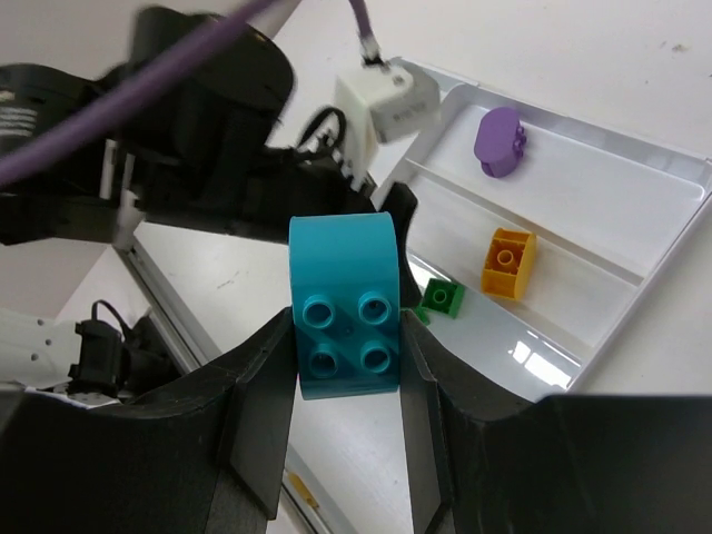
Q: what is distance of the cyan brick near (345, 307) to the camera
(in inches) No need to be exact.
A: I'd estimate 5 inches.
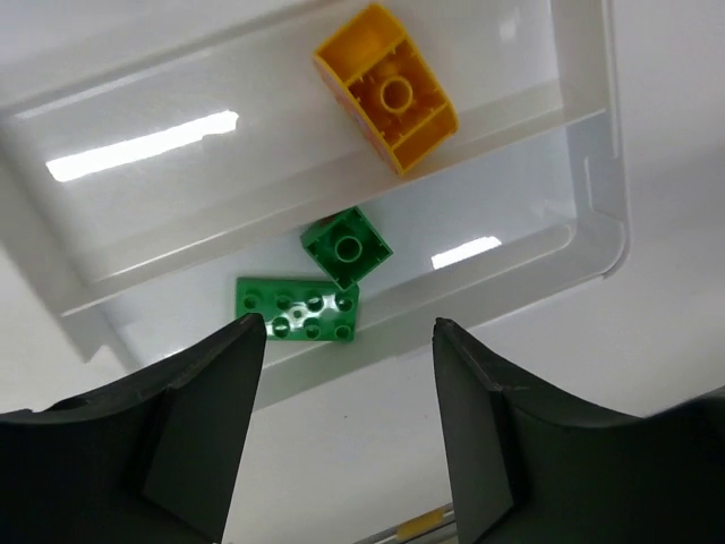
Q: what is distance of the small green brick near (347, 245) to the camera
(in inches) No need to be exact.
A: I'd estimate 9 inches.
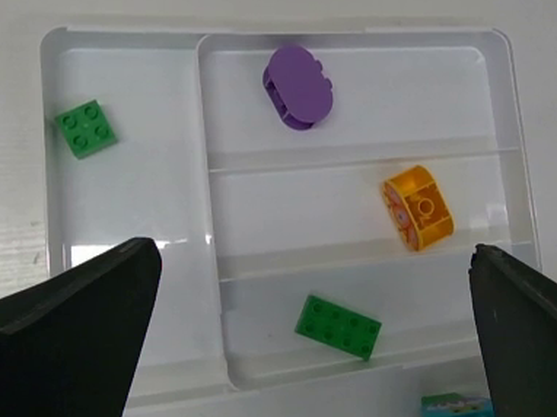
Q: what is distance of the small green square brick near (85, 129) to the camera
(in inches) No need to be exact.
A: I'd estimate 17 inches.
